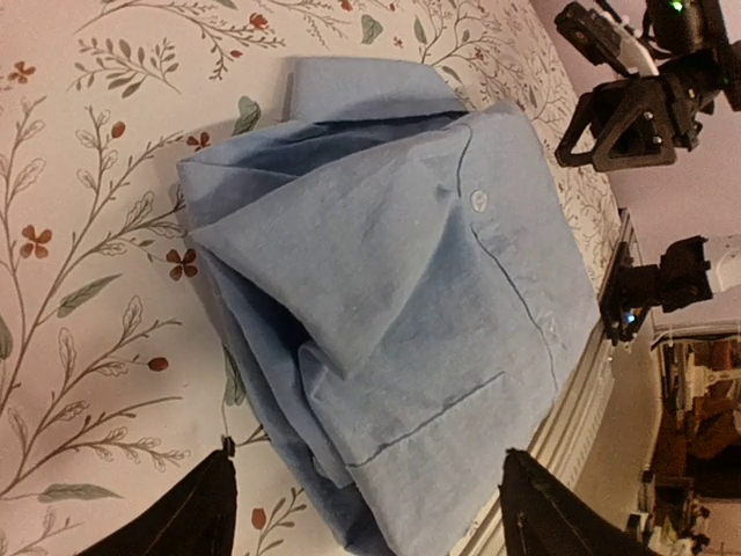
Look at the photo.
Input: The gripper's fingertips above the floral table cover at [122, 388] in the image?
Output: No.
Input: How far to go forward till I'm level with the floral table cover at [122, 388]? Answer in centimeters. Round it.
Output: 3 centimeters.
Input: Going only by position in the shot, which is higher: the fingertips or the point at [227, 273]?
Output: The point at [227, 273].
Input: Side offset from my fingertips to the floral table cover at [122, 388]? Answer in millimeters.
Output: Left 95 millimeters.
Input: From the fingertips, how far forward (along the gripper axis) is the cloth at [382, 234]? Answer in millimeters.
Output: 69 millimeters.
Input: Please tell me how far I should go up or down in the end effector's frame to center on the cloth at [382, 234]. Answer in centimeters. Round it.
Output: Up 4 centimeters.
